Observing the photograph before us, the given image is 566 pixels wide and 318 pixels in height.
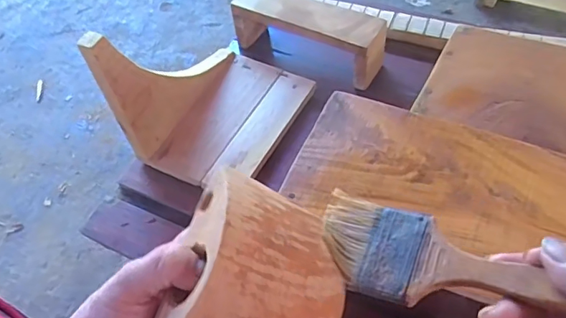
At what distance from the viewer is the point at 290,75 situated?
2.275ft

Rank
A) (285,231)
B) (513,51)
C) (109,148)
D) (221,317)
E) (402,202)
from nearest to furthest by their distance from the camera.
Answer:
(221,317) → (285,231) → (402,202) → (513,51) → (109,148)

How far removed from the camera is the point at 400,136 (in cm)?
47.8

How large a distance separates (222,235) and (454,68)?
434 mm

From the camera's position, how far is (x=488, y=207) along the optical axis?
1.392 ft

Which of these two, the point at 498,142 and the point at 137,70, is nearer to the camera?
the point at 498,142

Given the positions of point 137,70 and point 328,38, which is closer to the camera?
point 137,70

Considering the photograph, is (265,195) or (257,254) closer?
(257,254)

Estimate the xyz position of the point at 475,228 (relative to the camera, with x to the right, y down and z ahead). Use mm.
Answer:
(157, 57, 415)

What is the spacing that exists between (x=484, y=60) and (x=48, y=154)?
74.6 centimetres

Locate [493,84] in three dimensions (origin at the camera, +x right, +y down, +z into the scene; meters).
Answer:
(0.241, -0.086, 0.580)

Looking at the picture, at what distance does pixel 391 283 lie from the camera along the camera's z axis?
30.4cm

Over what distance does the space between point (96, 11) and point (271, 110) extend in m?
0.713

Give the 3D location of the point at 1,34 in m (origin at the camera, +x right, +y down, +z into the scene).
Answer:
(-0.638, -0.282, 1.155)

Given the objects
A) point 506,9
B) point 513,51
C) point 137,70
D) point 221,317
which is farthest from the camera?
point 506,9

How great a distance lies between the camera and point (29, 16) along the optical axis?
118.7 cm

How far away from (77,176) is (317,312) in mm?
694

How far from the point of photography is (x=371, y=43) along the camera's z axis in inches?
25.46

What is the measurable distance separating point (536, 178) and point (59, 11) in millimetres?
1112

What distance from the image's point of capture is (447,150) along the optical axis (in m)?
0.464

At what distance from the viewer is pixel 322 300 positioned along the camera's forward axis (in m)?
0.306

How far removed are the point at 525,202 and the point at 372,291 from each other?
19.3 centimetres

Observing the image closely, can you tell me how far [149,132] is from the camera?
23.92 inches
